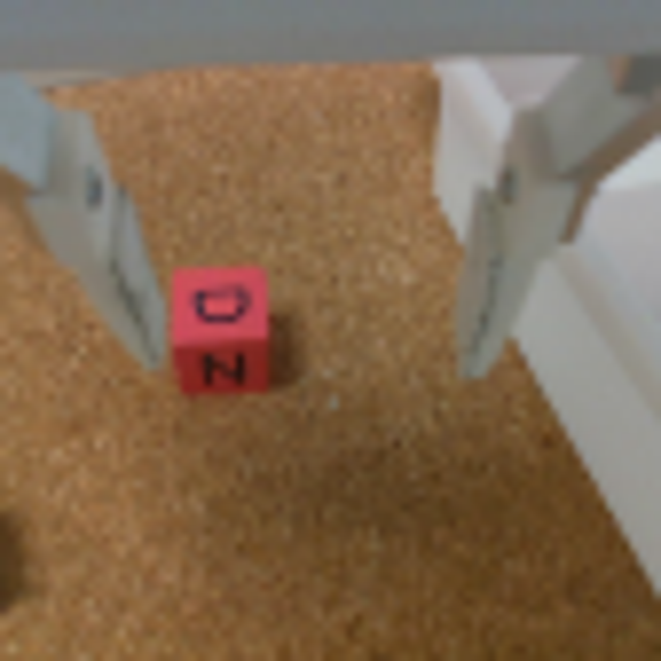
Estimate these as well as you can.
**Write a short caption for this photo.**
A gripper reaches toward a lettered red block on a speckled brown surface.

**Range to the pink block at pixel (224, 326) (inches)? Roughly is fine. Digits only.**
12

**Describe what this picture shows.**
Two pale gripper fingers are open over a speckled brown surface, with a small pinkish-red cube marked with black letters near the left finger and a white object along the right side.

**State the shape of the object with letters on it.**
It is a cube.

